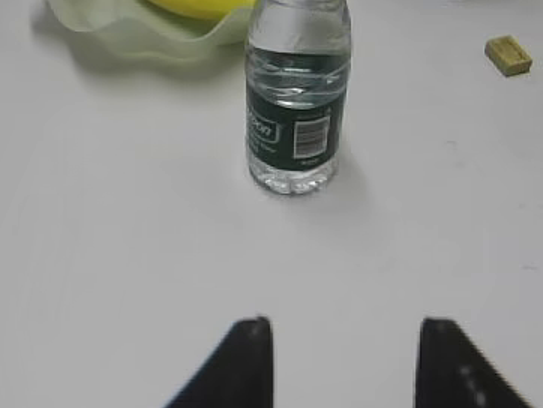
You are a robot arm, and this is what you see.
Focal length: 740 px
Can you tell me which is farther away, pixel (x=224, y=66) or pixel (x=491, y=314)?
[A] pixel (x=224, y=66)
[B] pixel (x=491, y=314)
[A]
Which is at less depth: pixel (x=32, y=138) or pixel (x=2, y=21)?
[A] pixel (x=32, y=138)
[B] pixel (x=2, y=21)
[A]
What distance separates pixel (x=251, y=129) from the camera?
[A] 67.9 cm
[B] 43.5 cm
[B]
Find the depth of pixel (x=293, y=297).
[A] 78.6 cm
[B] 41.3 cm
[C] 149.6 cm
[B]
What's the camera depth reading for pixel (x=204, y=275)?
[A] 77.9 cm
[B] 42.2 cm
[B]
